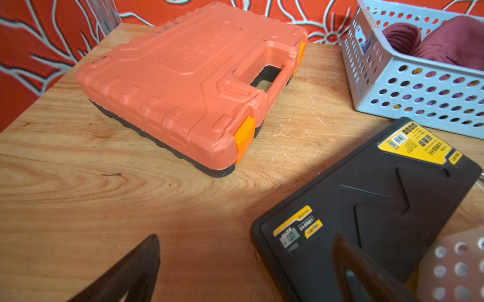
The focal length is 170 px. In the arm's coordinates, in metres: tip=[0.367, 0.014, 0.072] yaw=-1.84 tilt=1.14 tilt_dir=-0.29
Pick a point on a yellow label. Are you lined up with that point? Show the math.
Yellow label: at (311, 230)
Going straight down, the gripper lands at: (240, 256)
Error right in the picture ≈ 0.054 m
Error up in the picture ≈ 0.015 m
Picture right, in the arm's axes = (cos(yaw), sin(yaw)) = (cos(-1.84), sin(-1.84)) = (-0.266, -0.964)
Picture up, in the arm's axes = (-sin(yaw), cos(yaw)) = (0.964, -0.266)
Move = error right · picture right + error up · picture up = 0.054 · (-0.266, -0.964) + 0.015 · (0.964, -0.266) = (0.000, -0.056) m
Target = tip + move = (0.367, 0.014) + (0.000, -0.056) = (0.367, -0.042) m
Distance to move = √(0.000² + (-0.056)²) = 0.056 m
Lined up (within 0.02 m)? 0.056 ≥ 0.02, so no
